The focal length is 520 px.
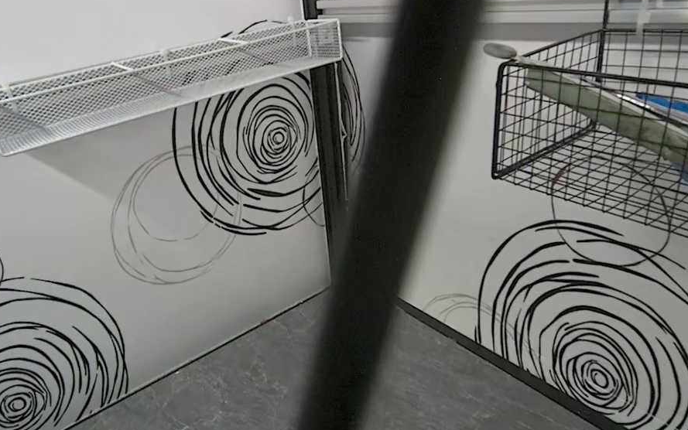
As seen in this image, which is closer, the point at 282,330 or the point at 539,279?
the point at 539,279

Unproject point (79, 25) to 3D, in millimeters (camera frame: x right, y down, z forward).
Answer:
(-321, -214, 586)

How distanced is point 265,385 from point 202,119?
35.6cm

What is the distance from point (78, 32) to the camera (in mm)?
587

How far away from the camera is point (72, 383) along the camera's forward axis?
69.2 centimetres

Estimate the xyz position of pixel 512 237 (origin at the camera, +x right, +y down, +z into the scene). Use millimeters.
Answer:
(208, 25, 693)

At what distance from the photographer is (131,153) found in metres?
0.671

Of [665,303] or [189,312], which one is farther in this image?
[189,312]

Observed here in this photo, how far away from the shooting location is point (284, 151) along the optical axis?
832 millimetres

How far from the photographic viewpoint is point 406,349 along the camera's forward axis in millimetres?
733

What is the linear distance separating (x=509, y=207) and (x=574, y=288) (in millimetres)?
114

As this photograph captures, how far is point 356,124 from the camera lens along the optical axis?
86.0cm

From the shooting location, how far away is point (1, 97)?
51.7 cm

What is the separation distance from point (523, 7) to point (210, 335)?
615mm

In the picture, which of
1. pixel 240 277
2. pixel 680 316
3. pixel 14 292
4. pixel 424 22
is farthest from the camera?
pixel 240 277

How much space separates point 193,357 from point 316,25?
51.1 cm

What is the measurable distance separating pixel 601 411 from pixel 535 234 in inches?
8.14

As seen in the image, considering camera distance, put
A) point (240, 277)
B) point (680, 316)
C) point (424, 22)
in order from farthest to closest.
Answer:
point (240, 277) > point (680, 316) > point (424, 22)

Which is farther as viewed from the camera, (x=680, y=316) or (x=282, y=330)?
(x=282, y=330)

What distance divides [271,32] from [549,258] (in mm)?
455

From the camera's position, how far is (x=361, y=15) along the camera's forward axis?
0.706m

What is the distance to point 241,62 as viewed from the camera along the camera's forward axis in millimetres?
684

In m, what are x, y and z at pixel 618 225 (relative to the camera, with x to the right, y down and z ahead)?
(0.284, 0.009, 0.588)
